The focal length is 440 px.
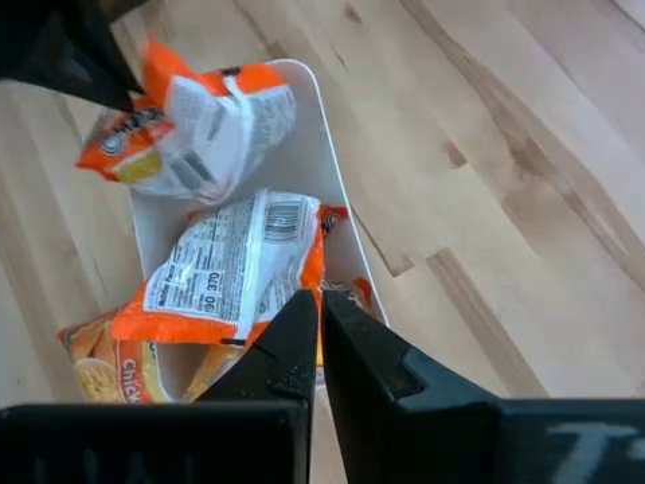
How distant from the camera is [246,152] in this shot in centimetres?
25.0

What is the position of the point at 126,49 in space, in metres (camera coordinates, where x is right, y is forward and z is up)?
(-0.184, 0.391, 0.181)

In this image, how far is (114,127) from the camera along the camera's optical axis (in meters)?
0.23

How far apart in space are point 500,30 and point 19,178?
434mm

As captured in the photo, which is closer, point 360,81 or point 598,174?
point 598,174

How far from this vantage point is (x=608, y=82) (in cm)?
31.2

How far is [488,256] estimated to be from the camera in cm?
30.7

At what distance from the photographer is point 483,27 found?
0.33 meters

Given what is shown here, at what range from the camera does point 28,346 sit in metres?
0.36

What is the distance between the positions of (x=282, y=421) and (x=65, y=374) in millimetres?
391

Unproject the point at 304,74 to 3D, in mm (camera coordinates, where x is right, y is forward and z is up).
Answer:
(-12, 265, 102)

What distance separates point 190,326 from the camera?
233 millimetres

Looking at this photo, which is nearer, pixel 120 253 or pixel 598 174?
pixel 598 174

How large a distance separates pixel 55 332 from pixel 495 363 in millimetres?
347

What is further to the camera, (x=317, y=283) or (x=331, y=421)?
(x=331, y=421)

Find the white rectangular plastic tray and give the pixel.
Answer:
[320,160]

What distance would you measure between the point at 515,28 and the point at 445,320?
218 millimetres

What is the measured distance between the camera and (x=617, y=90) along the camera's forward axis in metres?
0.31
